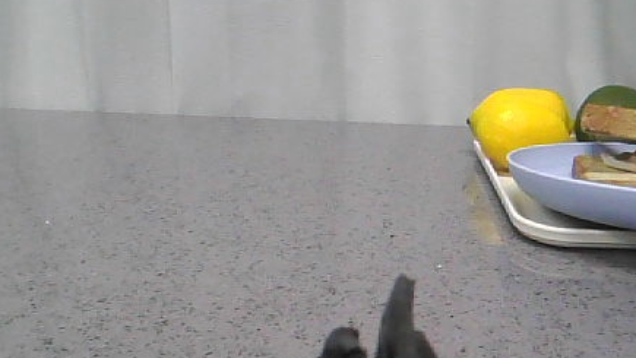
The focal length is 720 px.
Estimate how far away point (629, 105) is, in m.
0.619
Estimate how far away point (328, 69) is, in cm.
75.9
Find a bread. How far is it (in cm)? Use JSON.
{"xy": [603, 122], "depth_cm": 47.1}
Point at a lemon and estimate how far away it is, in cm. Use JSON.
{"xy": [515, 119], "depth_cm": 58.9}
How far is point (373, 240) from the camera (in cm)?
45.3
